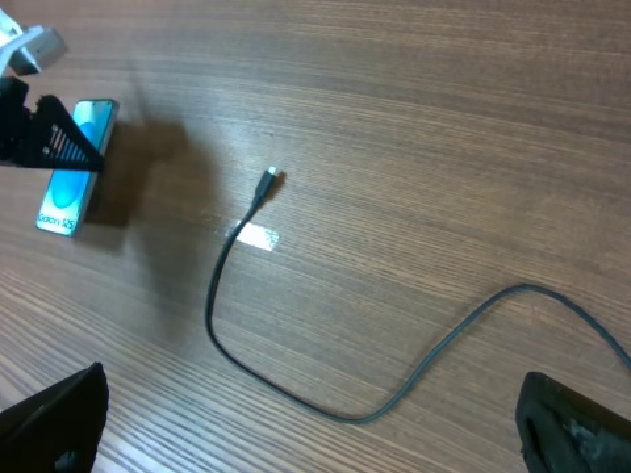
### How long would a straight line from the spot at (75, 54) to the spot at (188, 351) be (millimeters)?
~398 mm

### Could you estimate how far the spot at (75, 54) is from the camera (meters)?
~0.521 m

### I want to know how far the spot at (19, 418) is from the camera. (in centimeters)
~6.8 cm

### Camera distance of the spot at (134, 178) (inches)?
~17.8 in

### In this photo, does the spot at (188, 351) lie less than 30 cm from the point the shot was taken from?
nope

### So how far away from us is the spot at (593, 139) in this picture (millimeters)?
~320 mm

